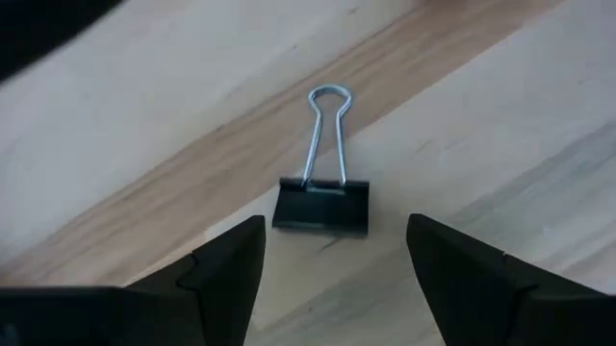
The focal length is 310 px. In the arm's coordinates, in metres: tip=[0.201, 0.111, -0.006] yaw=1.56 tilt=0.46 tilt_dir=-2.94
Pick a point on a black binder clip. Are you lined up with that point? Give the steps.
Black binder clip: pixel (321, 206)
Where the gripper would land: (339, 229)
Error right in the picture ≈ -0.006 m
Error up in the picture ≈ 0.009 m
Picture right, in the arm's axes = (cos(yaw), sin(yaw)) = (cos(1.56), sin(1.56)) = (0.011, 1.000)
Picture up, in the arm's axes = (-sin(yaw), cos(yaw)) = (-1.000, 0.011)
Move = error right × picture right + error up × picture up = -0.006 × (0.011, 1.000) + 0.009 × (-1.000, 0.011) = (-0.009, -0.006) m
Goal = tip + move = (0.201, 0.111) + (-0.009, -0.006) = (0.192, 0.105) m
Distance to move = √((-0.009)² + (-0.006)²) = 0.011 m
Lined up (within 0.02 m)? 0.011 < 0.02, so yes
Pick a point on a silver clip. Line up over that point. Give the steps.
Silver clip: pixel (325, 89)
Where the gripper would land: (339, 229)
Error right in the picture ≈ -0.005 m
Error up in the picture ≈ 0.053 m
Picture right, in the arm's axes = (cos(yaw), sin(yaw)) = (cos(1.56), sin(1.56)) = (0.011, 1.000)
Picture up, in the arm's axes = (-sin(yaw), cos(yaw)) = (-1.000, 0.011)
Move = error right × picture right + error up × picture up = -0.005 × (0.011, 1.000) + 0.053 × (-1.000, 0.011) = (-0.053, -0.004) m
Goal = tip + move = (0.201, 0.111) + (-0.053, -0.004) = (0.148, 0.107) m
Distance to move = √((-0.053)² + (-0.004)²) = 0.053 m
Already lined up (within 0.02 m)? 0.053 ≥ 0.02, so no
